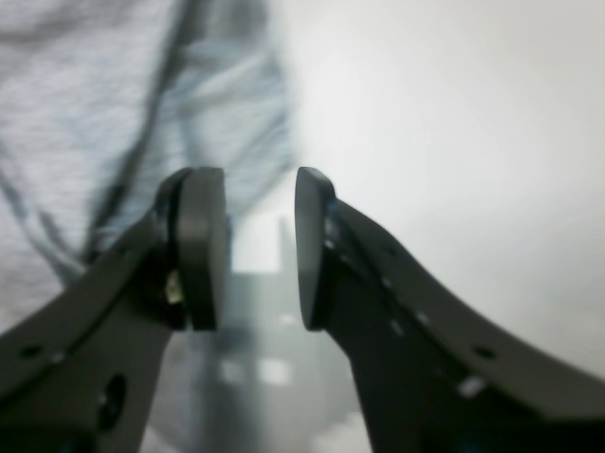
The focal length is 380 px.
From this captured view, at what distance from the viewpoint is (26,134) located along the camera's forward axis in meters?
0.161

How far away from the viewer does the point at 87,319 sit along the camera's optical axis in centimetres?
6.1

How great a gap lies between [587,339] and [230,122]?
0.650 feet

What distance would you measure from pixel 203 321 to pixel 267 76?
12.1cm

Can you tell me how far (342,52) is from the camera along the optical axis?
6.96 inches

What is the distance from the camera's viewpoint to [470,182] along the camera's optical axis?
18.7cm

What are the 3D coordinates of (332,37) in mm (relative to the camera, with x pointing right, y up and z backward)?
(13, 87, -175)

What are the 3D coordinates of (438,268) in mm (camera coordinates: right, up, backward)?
(64, -20, -187)

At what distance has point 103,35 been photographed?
0.531ft

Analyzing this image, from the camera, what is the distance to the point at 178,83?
16.7 centimetres

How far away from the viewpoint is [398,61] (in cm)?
18.0

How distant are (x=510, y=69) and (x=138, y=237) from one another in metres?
0.184

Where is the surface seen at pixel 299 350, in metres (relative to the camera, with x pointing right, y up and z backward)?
(-0.002, -0.060, -0.187)

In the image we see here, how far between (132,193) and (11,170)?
2.12 inches

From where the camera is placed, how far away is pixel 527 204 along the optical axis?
18.8 centimetres

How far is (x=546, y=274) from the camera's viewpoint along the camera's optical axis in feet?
0.621

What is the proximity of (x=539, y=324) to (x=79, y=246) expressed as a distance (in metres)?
0.217

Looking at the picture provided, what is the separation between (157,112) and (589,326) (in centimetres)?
22.6
